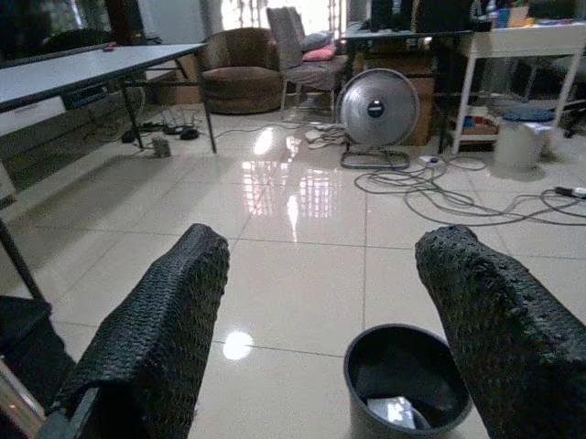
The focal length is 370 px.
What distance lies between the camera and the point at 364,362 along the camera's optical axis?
2.645 ft

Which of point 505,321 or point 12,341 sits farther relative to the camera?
point 12,341

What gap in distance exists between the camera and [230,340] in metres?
1.10

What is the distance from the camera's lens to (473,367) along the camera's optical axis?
75 mm

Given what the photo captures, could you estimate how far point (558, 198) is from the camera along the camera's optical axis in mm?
1621

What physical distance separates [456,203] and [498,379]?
5.711 ft

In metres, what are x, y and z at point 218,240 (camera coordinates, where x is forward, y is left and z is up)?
(0.104, 0.021, -0.006)

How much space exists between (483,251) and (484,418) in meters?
0.03

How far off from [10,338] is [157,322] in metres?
1.08

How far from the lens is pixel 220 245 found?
0.328 ft

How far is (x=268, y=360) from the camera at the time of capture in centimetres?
103.1

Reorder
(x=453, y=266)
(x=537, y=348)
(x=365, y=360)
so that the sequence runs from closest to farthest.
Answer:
(x=537, y=348) → (x=453, y=266) → (x=365, y=360)

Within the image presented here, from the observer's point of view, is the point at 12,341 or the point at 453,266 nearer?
the point at 453,266

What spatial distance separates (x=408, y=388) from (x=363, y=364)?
0.444 ft

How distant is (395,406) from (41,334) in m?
0.91

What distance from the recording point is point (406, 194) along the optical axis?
1751 millimetres

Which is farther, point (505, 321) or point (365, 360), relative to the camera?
point (365, 360)

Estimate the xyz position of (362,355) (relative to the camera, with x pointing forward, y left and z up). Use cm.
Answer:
(78.9, -14.7, -29.3)

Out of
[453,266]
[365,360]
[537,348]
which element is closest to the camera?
[537,348]

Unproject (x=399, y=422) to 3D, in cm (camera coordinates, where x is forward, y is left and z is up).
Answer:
(82.2, -23.6, -45.6)

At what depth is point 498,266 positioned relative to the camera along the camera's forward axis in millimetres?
72

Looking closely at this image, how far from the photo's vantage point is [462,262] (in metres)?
0.08

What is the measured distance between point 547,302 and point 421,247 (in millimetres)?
41
